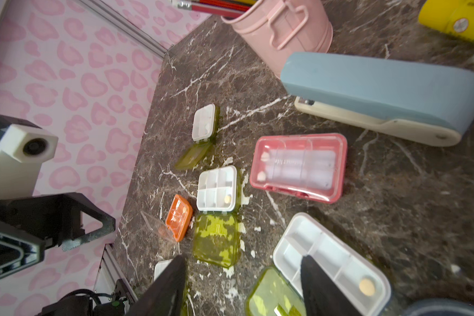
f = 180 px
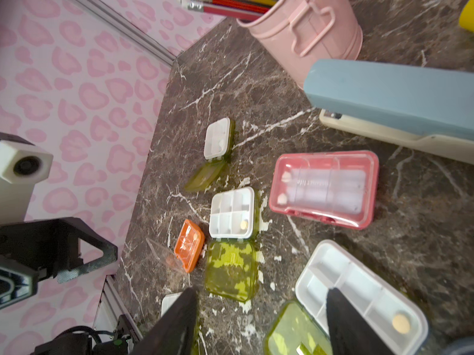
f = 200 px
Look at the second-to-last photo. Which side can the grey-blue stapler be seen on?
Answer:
Right
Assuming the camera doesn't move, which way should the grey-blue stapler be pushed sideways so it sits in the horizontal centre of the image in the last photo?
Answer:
Left
